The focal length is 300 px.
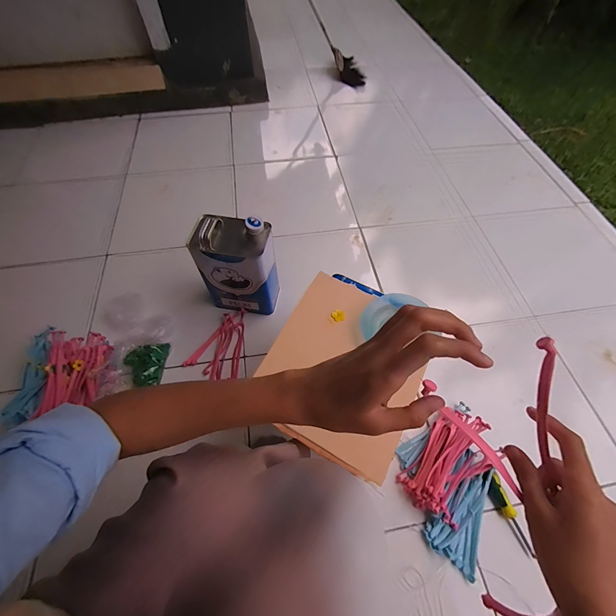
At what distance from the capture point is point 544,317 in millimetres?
819

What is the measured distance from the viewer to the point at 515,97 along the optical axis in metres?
1.720

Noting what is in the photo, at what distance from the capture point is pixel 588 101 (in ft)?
5.559

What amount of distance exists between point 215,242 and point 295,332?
278 millimetres

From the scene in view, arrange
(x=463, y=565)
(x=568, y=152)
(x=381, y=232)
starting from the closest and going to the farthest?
(x=463, y=565), (x=381, y=232), (x=568, y=152)

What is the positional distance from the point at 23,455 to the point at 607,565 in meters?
1.414

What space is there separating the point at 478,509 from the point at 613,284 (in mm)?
802

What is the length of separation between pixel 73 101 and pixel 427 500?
169.1cm

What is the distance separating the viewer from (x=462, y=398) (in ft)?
2.447

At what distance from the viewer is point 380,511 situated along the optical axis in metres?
0.590

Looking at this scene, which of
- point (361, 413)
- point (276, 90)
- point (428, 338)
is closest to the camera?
point (428, 338)

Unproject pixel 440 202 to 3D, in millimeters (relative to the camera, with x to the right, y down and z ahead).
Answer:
(459, -367, 1045)

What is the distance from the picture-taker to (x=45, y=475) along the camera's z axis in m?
1.024

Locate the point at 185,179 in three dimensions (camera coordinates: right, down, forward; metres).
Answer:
(-0.411, -0.429, 1.007)

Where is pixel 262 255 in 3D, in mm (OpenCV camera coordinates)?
(-94, -108, 625)

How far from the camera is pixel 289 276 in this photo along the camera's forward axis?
3.020 ft

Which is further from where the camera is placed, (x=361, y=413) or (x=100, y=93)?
(x=100, y=93)

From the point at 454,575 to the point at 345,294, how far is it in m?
0.532

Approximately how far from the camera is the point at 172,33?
110.4cm

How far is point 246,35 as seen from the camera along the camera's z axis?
115.9 cm

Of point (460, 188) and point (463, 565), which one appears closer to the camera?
point (463, 565)

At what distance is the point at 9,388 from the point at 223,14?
4.900 feet

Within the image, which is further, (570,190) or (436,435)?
(570,190)
